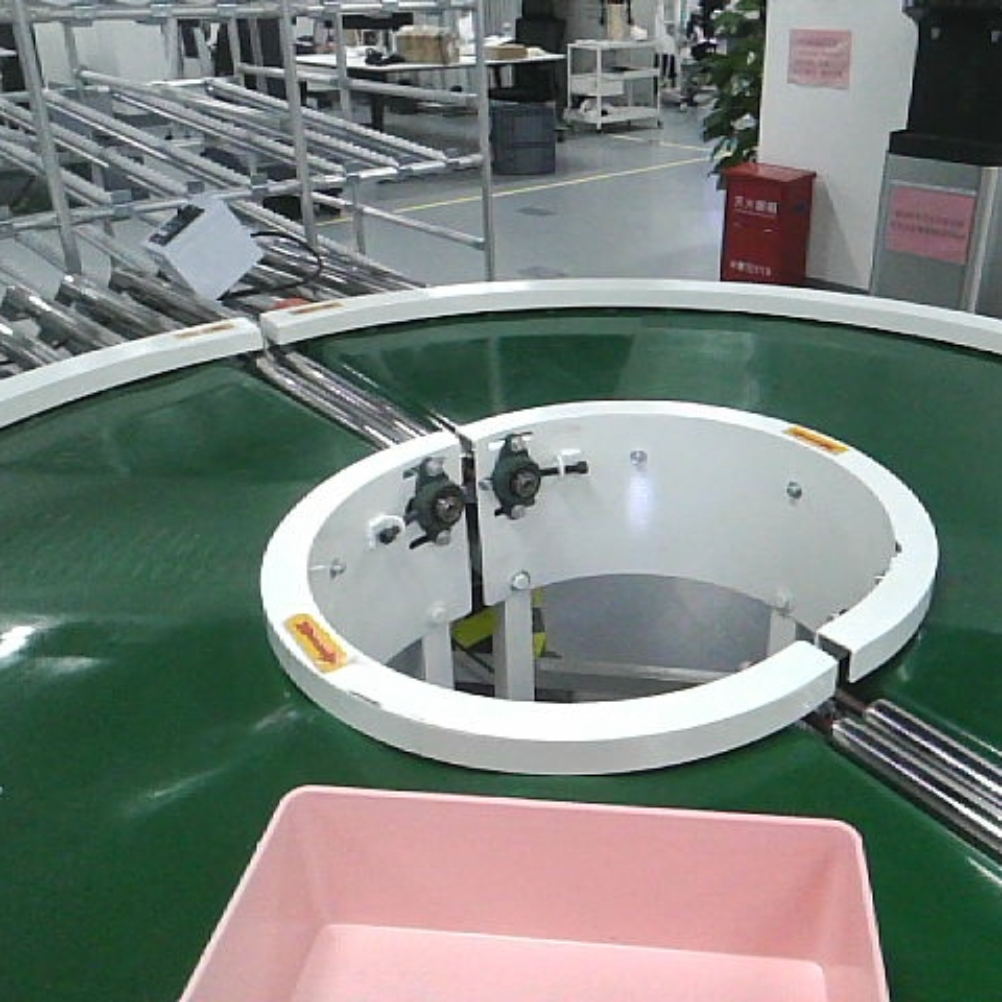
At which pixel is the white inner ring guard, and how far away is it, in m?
(800, 522), 1.189 m
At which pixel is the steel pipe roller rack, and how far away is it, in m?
(303, 126), 2.385 m
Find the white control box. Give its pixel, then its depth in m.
(205, 243), 1.910 m
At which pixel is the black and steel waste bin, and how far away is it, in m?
(952, 191), 3.249 m
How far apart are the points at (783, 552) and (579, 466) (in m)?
0.268
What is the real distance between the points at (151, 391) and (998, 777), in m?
1.196
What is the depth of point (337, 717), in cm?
78.6
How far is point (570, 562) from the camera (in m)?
1.320
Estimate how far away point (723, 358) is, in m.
1.543
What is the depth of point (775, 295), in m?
1.678
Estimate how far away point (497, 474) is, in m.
1.201
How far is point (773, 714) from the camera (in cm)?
75.9
